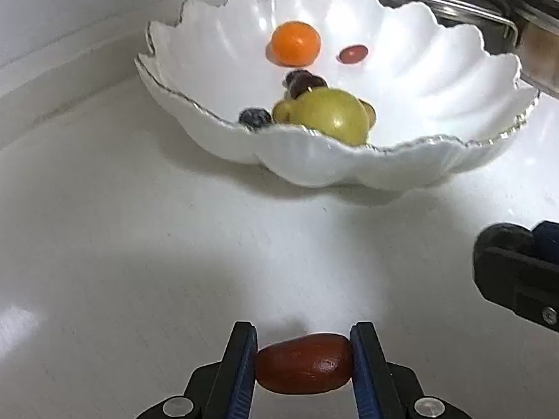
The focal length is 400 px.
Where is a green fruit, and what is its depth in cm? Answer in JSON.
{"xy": [326, 110], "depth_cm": 21.3}
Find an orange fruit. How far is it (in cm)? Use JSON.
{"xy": [294, 41], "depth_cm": 31.5}
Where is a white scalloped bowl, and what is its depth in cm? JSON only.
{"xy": [448, 102], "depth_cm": 30.2}
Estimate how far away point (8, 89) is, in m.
0.244
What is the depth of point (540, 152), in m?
0.297
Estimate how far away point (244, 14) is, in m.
0.320
